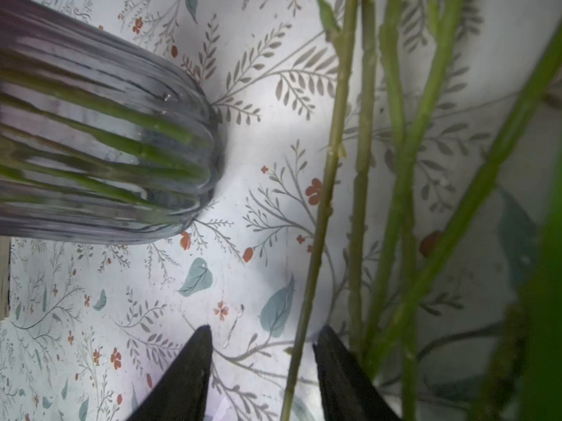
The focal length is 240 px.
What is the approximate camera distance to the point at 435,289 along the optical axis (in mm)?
91

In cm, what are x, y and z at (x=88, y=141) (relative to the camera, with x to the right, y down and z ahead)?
(-7.4, -2.5, 8.5)

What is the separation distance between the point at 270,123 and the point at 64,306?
0.982 ft

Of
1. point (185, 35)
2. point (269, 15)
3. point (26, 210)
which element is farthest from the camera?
point (185, 35)

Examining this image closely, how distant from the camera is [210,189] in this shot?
0.478 feet

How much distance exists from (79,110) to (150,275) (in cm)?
12.4

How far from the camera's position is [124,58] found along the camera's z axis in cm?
9.6

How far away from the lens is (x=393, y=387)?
97mm

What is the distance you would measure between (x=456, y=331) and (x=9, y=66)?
0.169m

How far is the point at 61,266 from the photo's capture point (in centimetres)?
25.3

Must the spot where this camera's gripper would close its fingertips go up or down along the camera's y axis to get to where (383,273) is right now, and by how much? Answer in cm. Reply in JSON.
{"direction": "up", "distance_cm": 2.5}

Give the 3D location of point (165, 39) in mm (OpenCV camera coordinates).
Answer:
(-89, -123, 172)

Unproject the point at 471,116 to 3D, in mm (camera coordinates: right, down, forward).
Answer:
(66, -31, 87)

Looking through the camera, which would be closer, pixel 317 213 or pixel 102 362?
pixel 317 213

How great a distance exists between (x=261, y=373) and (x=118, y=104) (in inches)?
5.40

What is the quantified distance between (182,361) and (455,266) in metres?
0.097

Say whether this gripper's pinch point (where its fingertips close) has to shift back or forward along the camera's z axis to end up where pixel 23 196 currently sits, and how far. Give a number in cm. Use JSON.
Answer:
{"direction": "back", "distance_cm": 1.8}

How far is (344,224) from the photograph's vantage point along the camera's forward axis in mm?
107

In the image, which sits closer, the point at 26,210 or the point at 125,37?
the point at 26,210

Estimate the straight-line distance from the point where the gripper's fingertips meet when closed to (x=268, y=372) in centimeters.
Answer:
4.1

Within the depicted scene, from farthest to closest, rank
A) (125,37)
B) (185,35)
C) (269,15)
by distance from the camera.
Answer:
(125,37), (185,35), (269,15)

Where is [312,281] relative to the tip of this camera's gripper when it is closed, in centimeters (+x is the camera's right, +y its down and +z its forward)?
(2.2, -1.7, 1.8)

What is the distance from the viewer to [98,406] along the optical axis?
0.205 metres

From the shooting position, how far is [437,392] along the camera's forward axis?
0.090 meters

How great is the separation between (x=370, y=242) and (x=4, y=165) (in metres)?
0.133

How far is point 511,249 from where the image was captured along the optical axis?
0.268 ft
